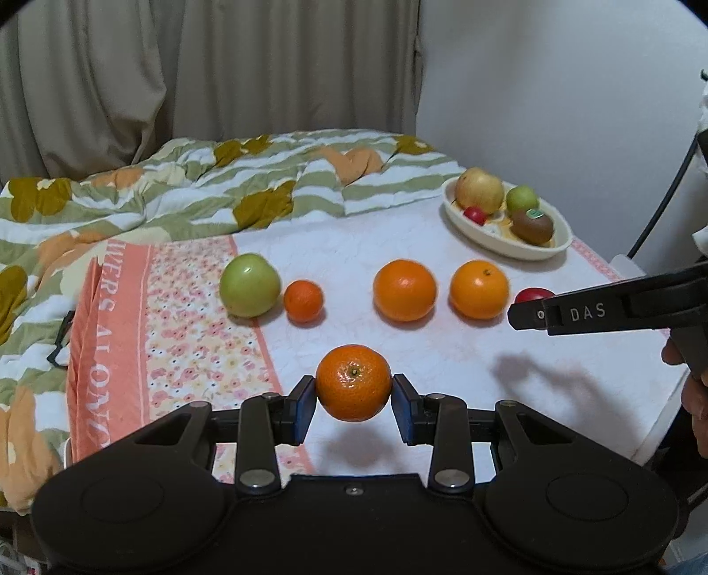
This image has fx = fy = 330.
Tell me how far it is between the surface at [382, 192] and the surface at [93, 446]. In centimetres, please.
87.2
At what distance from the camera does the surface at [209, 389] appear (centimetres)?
23.4
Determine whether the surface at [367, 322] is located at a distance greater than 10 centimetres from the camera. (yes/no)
Yes
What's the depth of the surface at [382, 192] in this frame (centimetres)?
88.2
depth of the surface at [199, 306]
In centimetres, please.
29.2
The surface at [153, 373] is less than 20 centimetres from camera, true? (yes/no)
No
